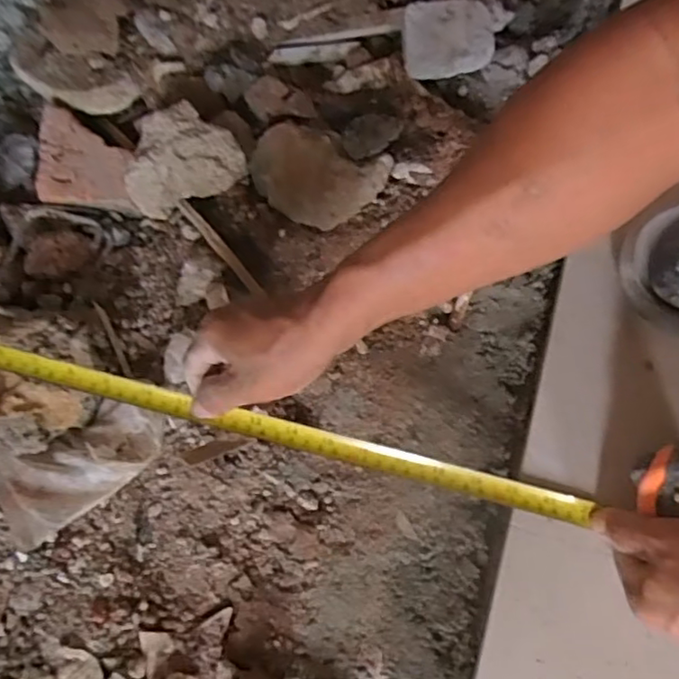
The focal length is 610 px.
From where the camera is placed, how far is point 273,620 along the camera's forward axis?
1.369 ft

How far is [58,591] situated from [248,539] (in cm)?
13.6

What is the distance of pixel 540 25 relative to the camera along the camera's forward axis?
1.868 feet

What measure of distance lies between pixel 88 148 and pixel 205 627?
38.5cm

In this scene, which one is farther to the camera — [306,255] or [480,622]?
[306,255]

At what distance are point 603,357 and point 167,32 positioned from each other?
0.446 m

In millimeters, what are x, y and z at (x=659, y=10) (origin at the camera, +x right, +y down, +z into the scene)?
(132, -136, 250)

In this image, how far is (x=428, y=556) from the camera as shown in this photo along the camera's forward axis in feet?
1.381

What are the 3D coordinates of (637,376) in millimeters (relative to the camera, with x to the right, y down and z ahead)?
(211, 27, 432)

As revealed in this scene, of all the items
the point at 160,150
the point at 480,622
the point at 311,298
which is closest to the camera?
the point at 311,298

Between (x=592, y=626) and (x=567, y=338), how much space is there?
7.42 inches

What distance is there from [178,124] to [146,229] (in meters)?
0.097

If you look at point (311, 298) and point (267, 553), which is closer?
point (311, 298)

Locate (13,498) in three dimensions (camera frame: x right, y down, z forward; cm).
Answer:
(-23.7, 11.5, 44.1)

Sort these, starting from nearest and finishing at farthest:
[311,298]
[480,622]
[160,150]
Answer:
[311,298] → [480,622] → [160,150]

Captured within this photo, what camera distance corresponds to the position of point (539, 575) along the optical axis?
39.0 cm

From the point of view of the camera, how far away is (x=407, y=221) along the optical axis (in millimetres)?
325

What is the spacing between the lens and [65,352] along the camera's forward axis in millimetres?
448

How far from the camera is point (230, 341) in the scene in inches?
14.45

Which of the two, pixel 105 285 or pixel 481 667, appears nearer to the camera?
pixel 481 667

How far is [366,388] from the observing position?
18.34 inches

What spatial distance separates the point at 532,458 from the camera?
1.344 ft

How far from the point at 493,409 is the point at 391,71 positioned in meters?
0.307
